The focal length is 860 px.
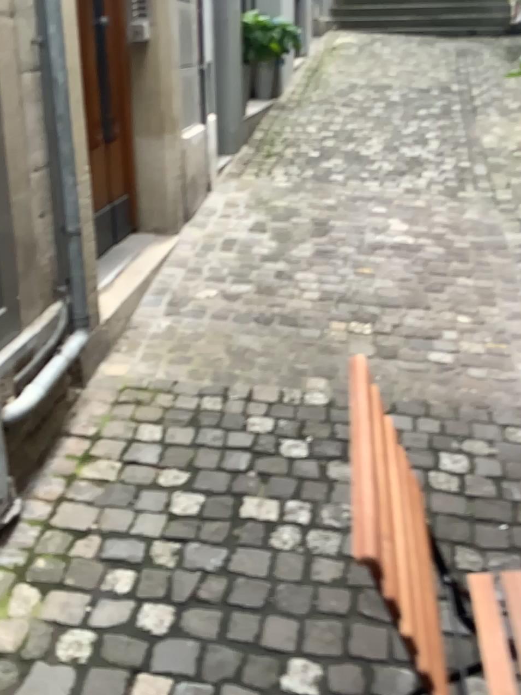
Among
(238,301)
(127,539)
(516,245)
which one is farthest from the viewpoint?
(516,245)

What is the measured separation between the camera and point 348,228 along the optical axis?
14.6 feet

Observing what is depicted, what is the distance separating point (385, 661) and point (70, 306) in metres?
1.45

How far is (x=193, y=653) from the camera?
1872 millimetres

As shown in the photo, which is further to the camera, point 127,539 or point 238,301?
point 238,301

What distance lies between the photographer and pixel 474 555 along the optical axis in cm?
216

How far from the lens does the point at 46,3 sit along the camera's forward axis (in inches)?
94.9

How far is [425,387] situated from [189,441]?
34.0 inches

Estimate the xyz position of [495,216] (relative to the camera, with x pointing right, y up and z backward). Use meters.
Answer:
(1.28, 0.72, -4.62)

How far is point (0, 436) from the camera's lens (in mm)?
2171

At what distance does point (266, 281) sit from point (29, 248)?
59.8 inches

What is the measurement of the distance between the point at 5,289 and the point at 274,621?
1.06 m

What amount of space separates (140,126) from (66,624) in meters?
2.65

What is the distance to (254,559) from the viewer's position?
7.02ft

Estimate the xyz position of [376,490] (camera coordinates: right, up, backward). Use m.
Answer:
(0.15, -0.18, -1.12)

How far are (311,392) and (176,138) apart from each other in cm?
182

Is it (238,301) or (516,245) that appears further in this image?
(516,245)

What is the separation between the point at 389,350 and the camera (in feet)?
10.4

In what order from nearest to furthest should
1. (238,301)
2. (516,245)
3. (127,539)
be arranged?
(127,539) < (238,301) < (516,245)

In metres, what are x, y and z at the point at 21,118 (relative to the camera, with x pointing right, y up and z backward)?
(-0.65, 0.62, -2.29)

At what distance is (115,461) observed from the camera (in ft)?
8.17

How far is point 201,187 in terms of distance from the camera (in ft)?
14.8
